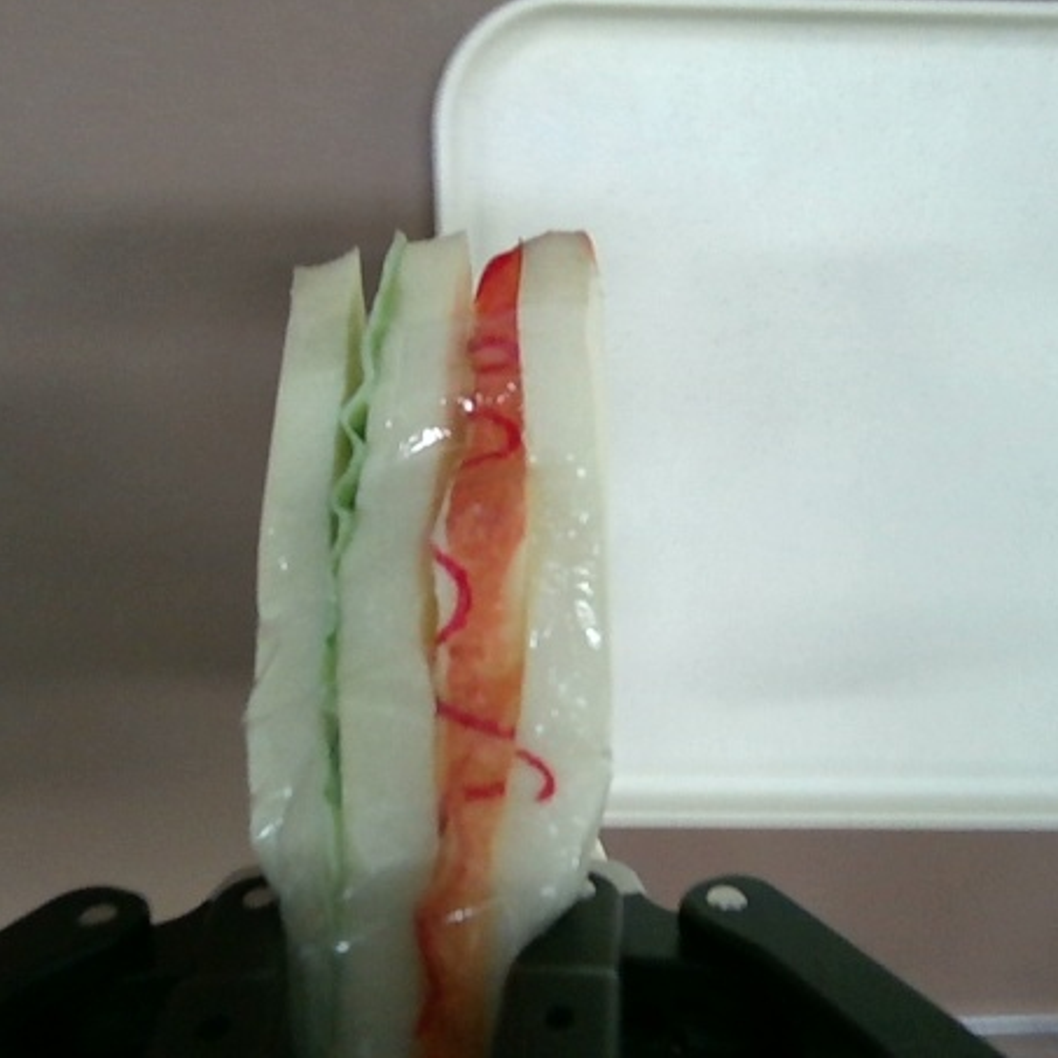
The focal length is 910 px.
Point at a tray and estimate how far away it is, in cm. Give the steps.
Location: (933, 405)
Opposite edges: (869, 1), (869, 825)
Span in the image = 825 - 1 = 824 px
Real span: about 27.9 cm
Distance from the camera = focal length * real span / span in the image = 910 * 27.9 / 824 = 30.8 cm
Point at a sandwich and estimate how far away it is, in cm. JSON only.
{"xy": [430, 662], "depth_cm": 11.2}
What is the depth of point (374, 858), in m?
0.10
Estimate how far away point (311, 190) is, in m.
0.26
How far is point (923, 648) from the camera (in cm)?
31.8
